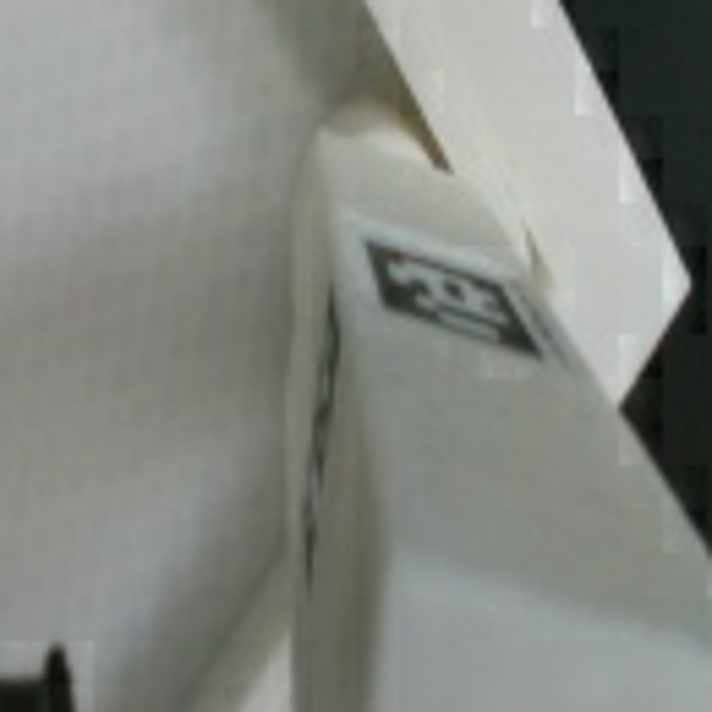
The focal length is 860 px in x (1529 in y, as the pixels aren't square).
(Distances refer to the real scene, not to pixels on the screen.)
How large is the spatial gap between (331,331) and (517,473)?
3.3cm

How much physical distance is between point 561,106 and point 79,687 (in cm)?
13.5

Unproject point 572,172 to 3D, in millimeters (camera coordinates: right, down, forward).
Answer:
(43, -21, 172)

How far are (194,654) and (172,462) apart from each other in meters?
0.03

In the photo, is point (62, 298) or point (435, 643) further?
point (62, 298)

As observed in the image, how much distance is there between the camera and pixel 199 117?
19.0 centimetres

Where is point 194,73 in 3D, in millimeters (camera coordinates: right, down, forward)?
(-35, -35, 189)

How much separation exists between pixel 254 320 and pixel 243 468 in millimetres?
20

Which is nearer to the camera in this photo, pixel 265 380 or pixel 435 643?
pixel 435 643

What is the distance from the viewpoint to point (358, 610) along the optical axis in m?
0.07

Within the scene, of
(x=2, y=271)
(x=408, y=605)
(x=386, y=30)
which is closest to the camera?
(x=408, y=605)

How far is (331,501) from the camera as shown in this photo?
3.50 inches

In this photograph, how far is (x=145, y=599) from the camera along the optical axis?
208mm

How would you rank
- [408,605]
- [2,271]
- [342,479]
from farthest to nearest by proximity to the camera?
[2,271], [342,479], [408,605]

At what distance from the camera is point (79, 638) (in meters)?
0.21

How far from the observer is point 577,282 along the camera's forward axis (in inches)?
6.90

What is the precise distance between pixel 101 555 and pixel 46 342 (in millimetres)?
31

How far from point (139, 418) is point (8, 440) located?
0.096ft

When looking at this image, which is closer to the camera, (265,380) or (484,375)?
(484,375)

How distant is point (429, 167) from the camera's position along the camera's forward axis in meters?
0.17

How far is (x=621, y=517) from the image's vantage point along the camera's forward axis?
0.08 meters

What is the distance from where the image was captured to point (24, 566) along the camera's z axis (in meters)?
0.20

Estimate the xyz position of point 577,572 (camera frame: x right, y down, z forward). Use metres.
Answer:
(0.017, 0.009, 0.066)
